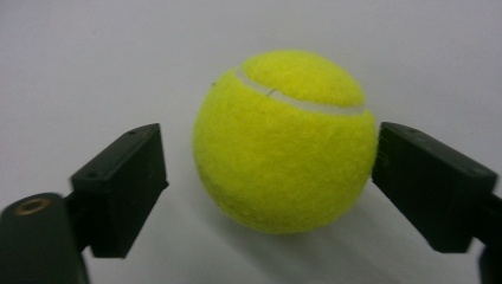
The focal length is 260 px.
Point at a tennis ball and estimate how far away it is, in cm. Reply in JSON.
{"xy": [284, 140], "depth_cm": 7.8}
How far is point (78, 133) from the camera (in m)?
0.15
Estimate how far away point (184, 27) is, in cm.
18.5
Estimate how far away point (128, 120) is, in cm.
15.4
